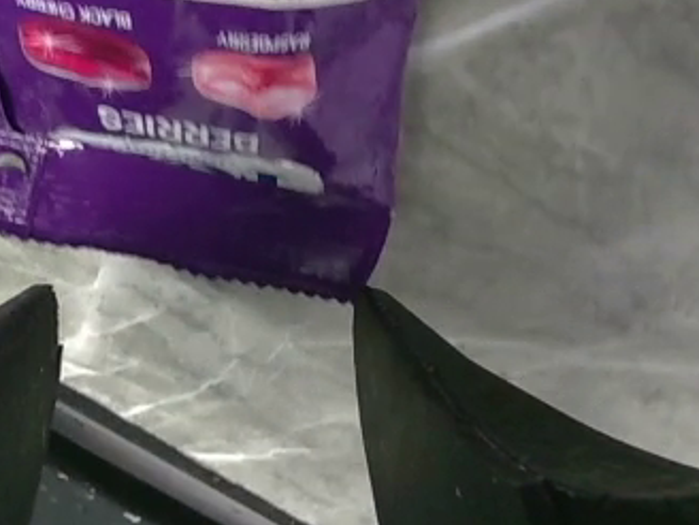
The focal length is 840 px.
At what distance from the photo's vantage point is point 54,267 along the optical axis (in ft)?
0.566

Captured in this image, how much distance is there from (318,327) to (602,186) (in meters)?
0.063

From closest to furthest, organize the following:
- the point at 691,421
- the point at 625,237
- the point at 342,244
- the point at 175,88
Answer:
the point at 175,88
the point at 342,244
the point at 625,237
the point at 691,421

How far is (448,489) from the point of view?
8.6cm

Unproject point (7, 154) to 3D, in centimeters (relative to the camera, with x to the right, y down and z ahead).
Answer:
(-5.4, -1.7, 12.7)

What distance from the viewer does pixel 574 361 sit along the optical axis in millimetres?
174

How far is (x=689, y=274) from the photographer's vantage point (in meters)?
0.156

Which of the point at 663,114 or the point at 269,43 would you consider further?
the point at 663,114

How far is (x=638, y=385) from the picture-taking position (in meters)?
0.177

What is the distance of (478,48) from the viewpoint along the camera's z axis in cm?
13.0

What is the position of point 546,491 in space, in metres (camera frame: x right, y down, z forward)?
(0.014, 0.017, 0.065)

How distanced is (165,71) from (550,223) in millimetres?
76

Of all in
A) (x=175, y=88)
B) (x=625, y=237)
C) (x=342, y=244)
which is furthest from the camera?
(x=625, y=237)

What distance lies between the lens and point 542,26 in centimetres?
12.7

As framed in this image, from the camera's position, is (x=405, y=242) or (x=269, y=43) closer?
(x=269, y=43)

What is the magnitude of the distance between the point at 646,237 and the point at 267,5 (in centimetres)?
8.5

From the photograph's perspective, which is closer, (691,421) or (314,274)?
(314,274)

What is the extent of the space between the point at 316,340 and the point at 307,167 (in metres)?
0.063

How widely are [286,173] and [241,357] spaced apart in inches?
2.77

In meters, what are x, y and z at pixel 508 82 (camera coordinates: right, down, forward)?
(0.024, -0.028, 0.134)

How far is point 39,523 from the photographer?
0.242 m

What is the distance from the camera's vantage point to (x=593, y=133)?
139 mm
